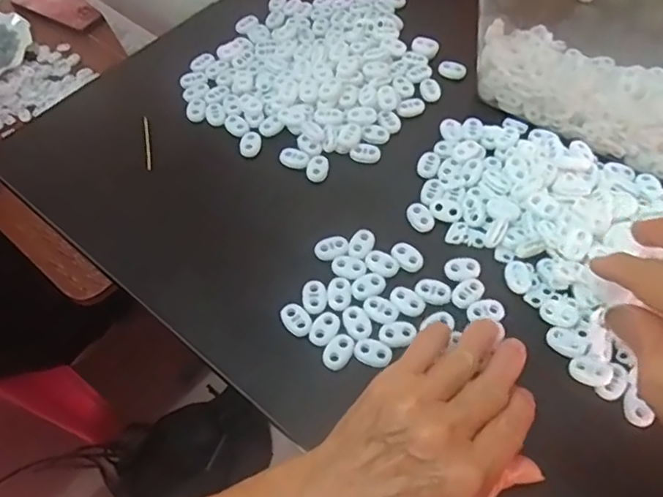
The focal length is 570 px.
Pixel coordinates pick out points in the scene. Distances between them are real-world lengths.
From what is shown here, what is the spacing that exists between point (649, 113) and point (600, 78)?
4.4 centimetres

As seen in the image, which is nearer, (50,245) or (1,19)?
(50,245)

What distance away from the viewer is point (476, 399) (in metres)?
0.278

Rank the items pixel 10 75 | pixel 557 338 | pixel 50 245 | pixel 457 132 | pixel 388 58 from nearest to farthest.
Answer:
pixel 557 338, pixel 457 132, pixel 388 58, pixel 50 245, pixel 10 75

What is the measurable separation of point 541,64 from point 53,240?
1.846 ft

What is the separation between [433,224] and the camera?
0.389 metres

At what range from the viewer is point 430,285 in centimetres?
36.0

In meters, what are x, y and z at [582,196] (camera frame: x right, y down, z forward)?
(0.165, -0.034, 0.375)

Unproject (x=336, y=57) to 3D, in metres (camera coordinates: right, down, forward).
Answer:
(0.004, -0.155, 0.463)

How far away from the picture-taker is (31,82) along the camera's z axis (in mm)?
828

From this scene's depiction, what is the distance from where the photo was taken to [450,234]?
38.4 centimetres

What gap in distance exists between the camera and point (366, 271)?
36.7cm

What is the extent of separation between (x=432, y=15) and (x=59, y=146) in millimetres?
415

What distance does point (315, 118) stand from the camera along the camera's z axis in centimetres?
43.8

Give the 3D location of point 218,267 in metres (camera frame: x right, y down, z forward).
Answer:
(-0.138, 0.023, 0.694)

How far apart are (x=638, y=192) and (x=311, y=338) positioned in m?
0.241

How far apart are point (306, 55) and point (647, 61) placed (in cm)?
27.7

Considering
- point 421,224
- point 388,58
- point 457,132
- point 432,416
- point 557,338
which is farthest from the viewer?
point 388,58

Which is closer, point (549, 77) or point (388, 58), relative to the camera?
point (549, 77)

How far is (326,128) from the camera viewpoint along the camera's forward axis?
1.421 ft

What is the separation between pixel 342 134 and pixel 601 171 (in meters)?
0.185

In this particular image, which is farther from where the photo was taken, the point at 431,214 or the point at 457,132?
the point at 457,132

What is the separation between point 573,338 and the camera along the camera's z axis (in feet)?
1.103
